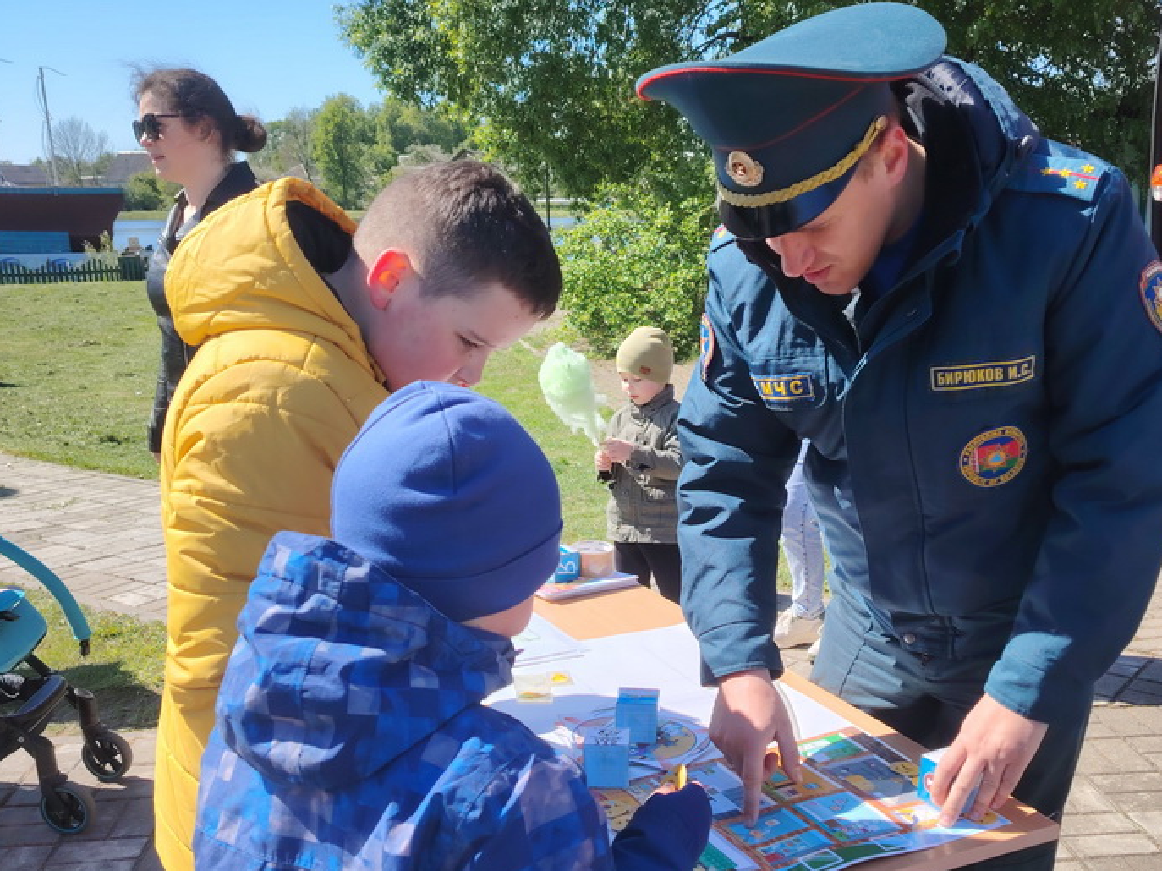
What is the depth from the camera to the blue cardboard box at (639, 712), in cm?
201.0
